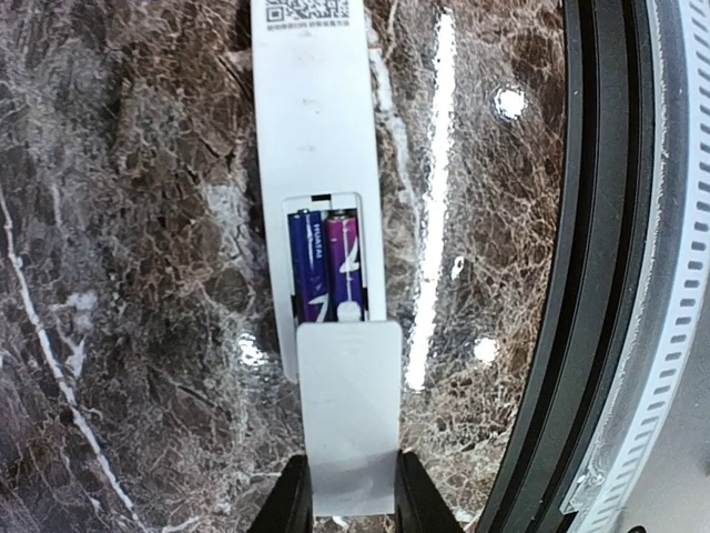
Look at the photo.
Tell me the width of the rectangular battery cover at (348, 360) in the real world. Tell me briefly.
=> Around 2.3 cm across.
How far is the rectangular battery cover at (348, 360) from me, looking through this camera? Answer in a sentence.
=> Its depth is about 8.5 cm.
